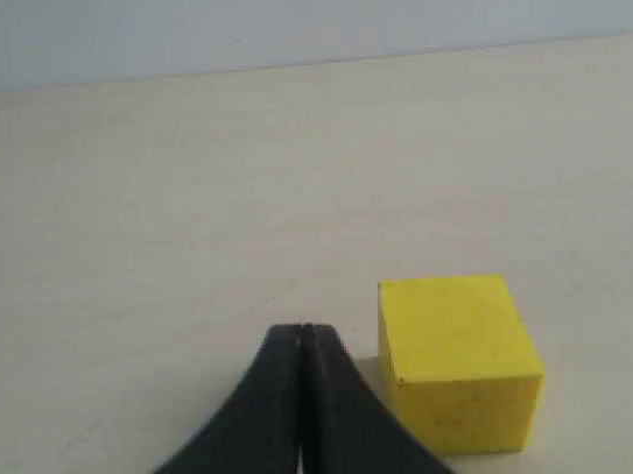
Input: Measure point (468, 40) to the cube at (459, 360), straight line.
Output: 47.4 centimetres.
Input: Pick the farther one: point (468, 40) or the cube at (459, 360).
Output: Point (468, 40).
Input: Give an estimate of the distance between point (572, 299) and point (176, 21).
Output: 46.5 centimetres.
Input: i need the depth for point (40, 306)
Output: 37.7 centimetres.
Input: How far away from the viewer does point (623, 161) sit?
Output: 43.5 centimetres.
